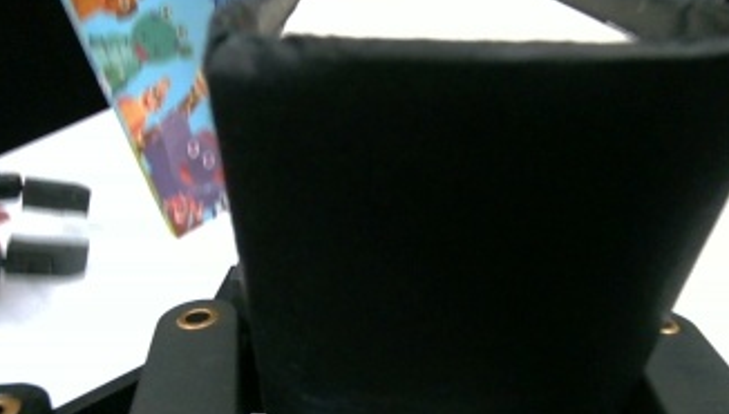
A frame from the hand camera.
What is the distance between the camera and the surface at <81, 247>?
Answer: 27.9 cm
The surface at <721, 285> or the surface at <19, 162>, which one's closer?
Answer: the surface at <721, 285>
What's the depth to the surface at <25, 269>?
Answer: 26.6 cm
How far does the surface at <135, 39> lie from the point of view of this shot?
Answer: 30.1 cm
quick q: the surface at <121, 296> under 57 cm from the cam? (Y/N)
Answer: Y
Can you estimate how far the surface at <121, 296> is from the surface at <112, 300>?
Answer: 0.6 cm
